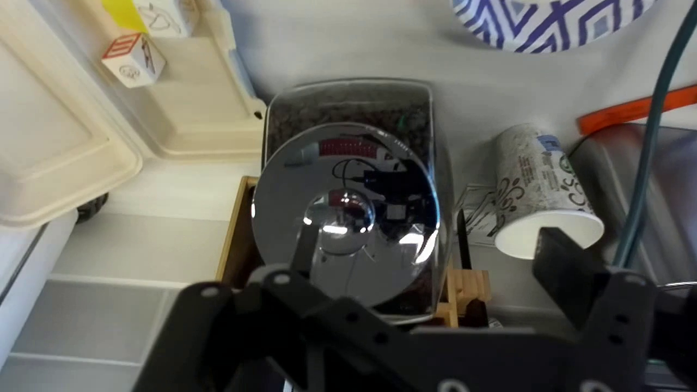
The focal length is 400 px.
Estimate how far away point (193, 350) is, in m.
0.086
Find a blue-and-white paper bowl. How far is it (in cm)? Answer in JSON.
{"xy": [526, 26], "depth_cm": 28.6}
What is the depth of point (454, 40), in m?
0.325
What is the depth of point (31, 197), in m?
0.415
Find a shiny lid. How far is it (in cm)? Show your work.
Location: (344, 181)
Edge pixels: (265, 166), (434, 253)
Size in pixels = √((434 - 265)² + (253 - 166)²) = 190 px
True size ≈ 13.0 cm
Depth = focal length × true size / size in pixels = 400 × 13.0 / 190 = 27.4 cm
